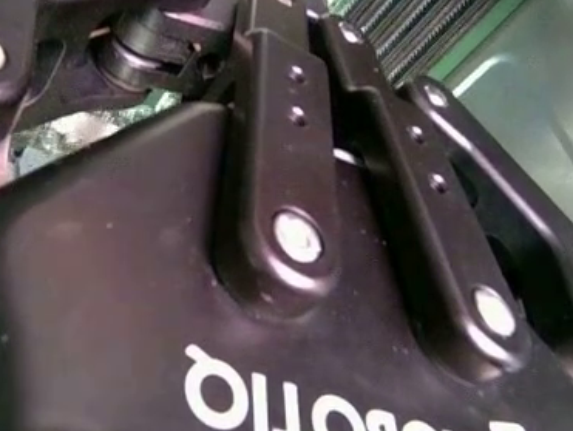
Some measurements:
| the surface at (559, 85) distance from lens (millimeters) | 184 |
| distance camera to the surface at (349, 73) (millimeters) | 105 |
| spatial distance the surface at (65, 5) to the surface at (493, 45) (millimeters) | 166 |
| the surface at (493, 45) range from camera (millimeters) | 211 |
| farthest of the surface at (141, 414) and the surface at (444, 263) | surface at (444, 263) |
